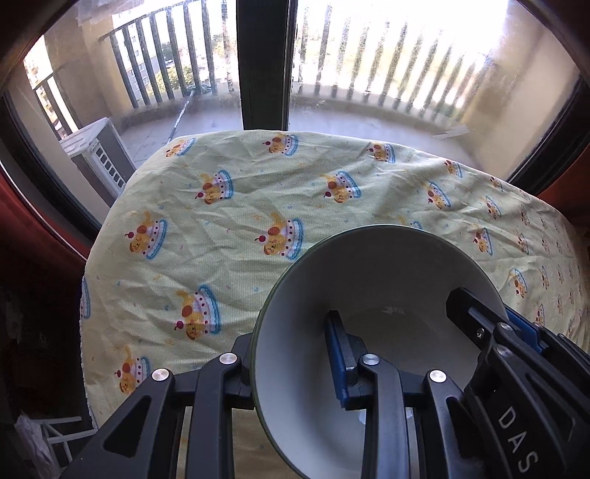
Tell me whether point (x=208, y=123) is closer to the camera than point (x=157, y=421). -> nope
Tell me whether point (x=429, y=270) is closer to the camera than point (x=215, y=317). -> yep
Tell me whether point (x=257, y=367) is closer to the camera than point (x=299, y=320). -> yep
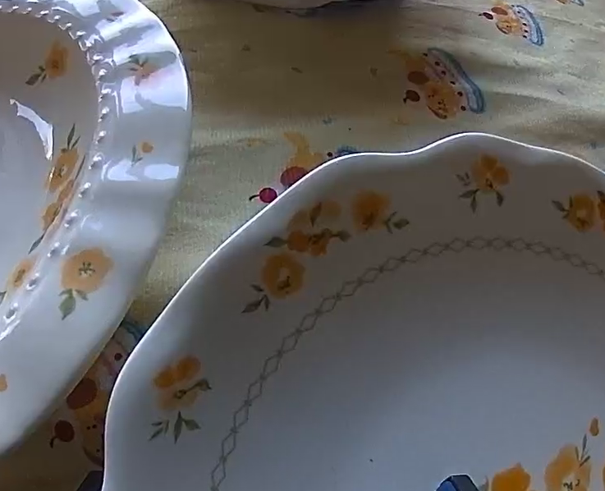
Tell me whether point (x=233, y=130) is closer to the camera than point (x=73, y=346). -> nope
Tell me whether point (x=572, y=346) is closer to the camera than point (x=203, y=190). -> yep
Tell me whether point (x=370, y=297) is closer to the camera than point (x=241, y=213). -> yep
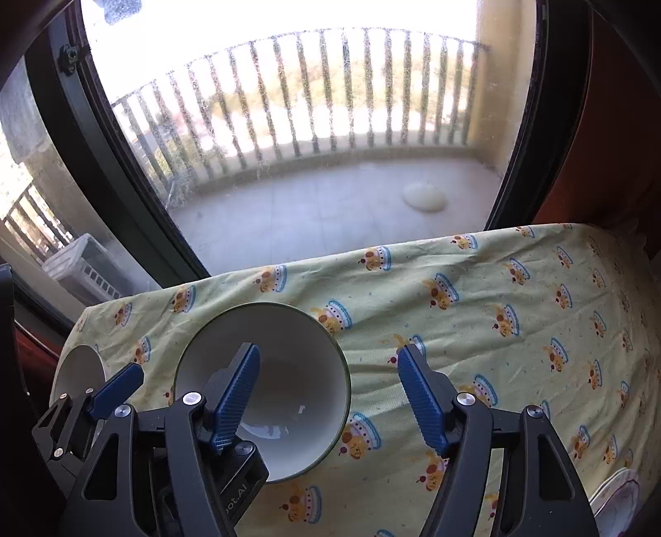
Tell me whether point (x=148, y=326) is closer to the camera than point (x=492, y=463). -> nope
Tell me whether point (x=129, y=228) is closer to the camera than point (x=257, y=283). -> nope
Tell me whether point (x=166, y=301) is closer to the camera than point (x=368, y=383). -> nope
